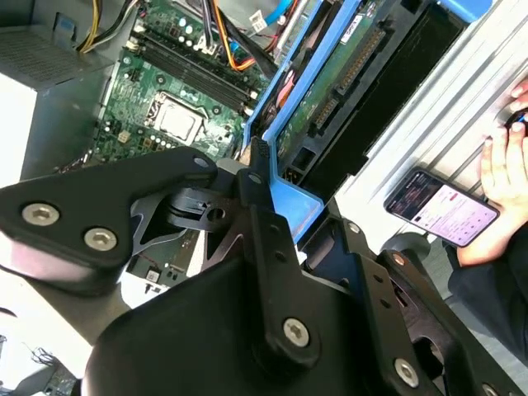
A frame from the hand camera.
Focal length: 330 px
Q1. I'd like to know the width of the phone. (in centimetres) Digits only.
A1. 8.0

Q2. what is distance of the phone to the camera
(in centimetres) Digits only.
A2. 46.9

